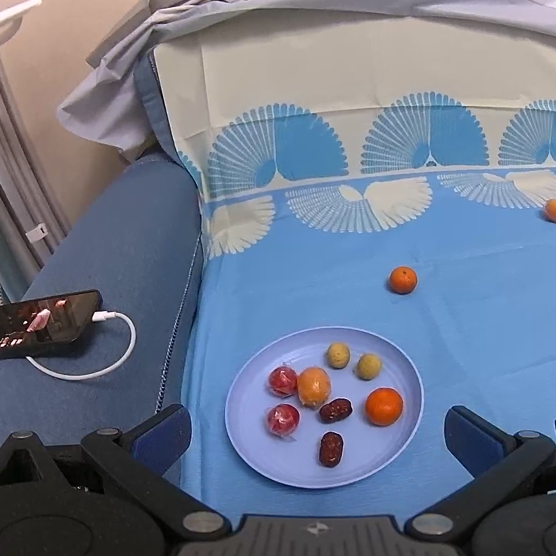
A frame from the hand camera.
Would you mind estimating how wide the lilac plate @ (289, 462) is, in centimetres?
The lilac plate @ (289, 462): about 20.1 centimetres.
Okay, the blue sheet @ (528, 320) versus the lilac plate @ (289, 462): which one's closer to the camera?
The lilac plate sits closer.
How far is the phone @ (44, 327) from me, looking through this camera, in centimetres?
The depth is 30.1 centimetres.
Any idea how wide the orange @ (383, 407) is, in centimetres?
About 3.8 centimetres.
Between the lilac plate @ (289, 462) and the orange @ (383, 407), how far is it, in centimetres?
My estimate is 10.5 centimetres.
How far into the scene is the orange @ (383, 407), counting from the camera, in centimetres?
It's about 36.6 centimetres away.
